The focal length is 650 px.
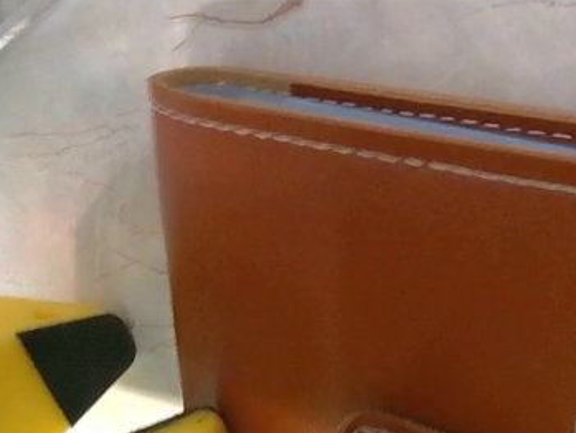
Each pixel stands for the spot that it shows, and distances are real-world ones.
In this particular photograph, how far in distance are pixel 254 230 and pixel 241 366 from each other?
2.6 cm

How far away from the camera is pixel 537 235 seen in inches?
2.78

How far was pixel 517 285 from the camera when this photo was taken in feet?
0.242

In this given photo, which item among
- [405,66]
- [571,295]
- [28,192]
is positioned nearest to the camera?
[571,295]

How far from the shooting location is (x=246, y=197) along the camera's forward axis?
0.092 m

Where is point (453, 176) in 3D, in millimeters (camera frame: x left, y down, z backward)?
(-19, -5, -73)

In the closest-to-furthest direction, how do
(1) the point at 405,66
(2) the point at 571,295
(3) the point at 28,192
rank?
1. (2) the point at 571,295
2. (1) the point at 405,66
3. (3) the point at 28,192

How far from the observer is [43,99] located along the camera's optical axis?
13.3 cm

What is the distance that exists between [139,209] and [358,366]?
2.37 inches

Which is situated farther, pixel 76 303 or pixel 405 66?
pixel 76 303

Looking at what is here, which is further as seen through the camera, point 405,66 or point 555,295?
point 405,66

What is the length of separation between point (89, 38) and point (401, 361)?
80 millimetres

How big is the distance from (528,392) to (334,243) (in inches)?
1.22

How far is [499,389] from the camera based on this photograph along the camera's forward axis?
0.262 feet

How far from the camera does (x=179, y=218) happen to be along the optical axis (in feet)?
0.338

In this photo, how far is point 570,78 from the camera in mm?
81

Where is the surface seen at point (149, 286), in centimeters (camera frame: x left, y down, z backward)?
(2.9, 1.5, -13.8)

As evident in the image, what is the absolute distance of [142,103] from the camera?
0.394 ft

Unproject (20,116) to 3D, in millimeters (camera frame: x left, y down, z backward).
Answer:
(55, -20, -139)

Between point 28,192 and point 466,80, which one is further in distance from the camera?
point 28,192

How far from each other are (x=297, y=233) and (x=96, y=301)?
3.03 inches

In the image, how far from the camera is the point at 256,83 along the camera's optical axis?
10.4 centimetres

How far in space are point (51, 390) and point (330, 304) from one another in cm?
7.8
